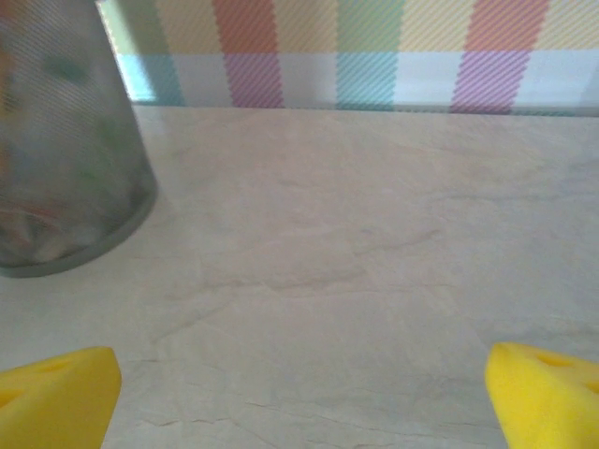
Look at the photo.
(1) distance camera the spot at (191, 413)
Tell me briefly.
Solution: It's about 273 millimetres away.
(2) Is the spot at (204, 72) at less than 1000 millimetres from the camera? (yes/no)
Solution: yes
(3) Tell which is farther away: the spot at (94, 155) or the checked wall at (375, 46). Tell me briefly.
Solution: The checked wall at (375, 46) is further away.
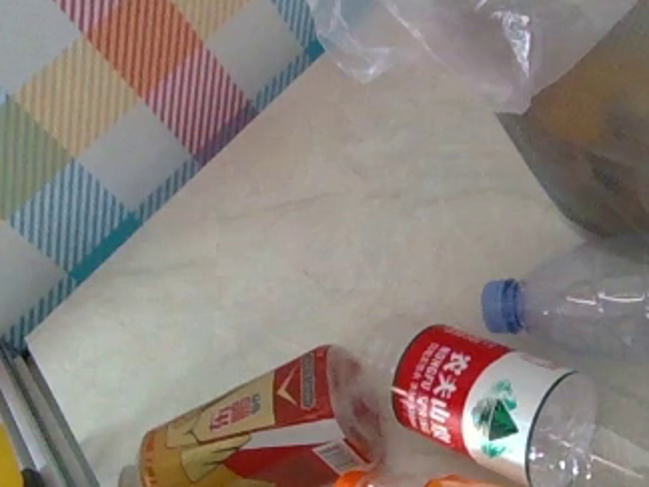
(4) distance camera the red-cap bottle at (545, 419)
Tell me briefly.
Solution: It's about 378 millimetres away.
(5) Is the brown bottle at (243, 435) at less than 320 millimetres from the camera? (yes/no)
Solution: no
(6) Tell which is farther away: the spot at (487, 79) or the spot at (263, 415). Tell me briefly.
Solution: The spot at (263, 415) is further away.
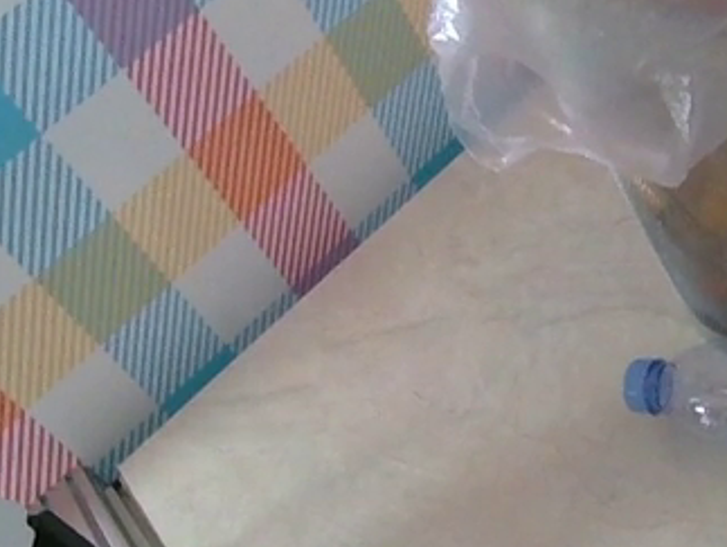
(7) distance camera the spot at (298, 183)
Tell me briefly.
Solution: It's about 883 millimetres away.
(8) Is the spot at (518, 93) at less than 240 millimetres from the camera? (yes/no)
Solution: no
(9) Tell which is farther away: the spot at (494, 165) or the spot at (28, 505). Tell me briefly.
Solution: The spot at (28, 505) is further away.
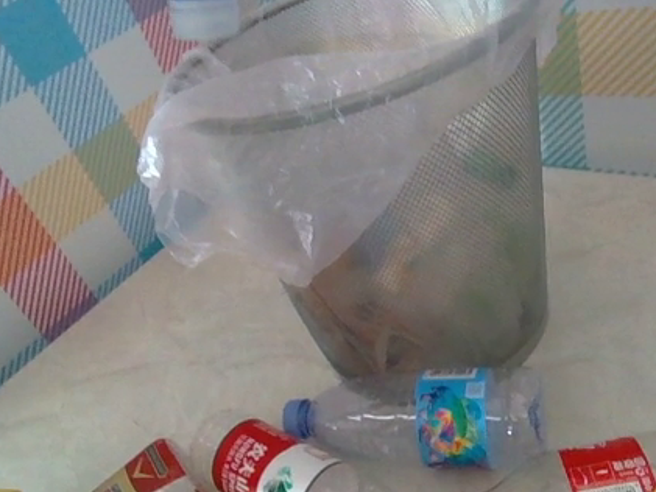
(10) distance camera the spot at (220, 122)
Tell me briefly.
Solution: It's about 339 millimetres away.
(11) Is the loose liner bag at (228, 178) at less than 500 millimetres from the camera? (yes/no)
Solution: yes
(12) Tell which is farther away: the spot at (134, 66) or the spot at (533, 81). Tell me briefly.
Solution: The spot at (134, 66) is further away.
